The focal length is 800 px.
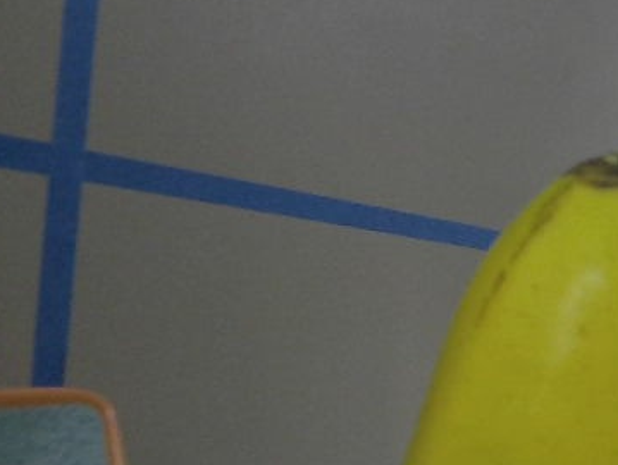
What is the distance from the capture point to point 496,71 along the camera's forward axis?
0.35 meters

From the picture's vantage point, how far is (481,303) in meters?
0.12

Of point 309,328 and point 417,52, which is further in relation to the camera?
point 417,52

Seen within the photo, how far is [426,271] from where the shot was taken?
32.8 centimetres

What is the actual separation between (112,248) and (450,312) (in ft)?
0.47

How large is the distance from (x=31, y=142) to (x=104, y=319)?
5.8 cm

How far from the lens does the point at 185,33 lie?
276 millimetres

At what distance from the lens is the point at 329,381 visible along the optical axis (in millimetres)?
304

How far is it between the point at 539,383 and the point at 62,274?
181 mm

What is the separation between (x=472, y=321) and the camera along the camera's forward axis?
120 millimetres

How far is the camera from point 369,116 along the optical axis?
1.031 ft

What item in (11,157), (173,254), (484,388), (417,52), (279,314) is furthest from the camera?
(417,52)

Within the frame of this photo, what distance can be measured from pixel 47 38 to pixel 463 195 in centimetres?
17.2

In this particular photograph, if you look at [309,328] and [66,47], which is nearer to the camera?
[66,47]

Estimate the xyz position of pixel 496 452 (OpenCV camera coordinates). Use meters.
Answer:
(0.027, 0.031, 0.110)

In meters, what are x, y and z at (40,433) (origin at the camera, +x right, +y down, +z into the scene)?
(-0.063, 0.047, 0.191)

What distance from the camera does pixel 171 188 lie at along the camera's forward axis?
0.27 m

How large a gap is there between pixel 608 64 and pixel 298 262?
7.81 inches

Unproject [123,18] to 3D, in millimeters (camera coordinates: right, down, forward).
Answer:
(-58, -67, 266)

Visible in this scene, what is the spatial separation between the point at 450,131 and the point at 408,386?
0.354ft

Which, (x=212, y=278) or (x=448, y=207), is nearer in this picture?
(x=212, y=278)

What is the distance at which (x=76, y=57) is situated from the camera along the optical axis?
259 mm

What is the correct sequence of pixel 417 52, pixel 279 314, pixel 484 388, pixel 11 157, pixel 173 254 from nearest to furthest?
pixel 484 388, pixel 11 157, pixel 173 254, pixel 279 314, pixel 417 52
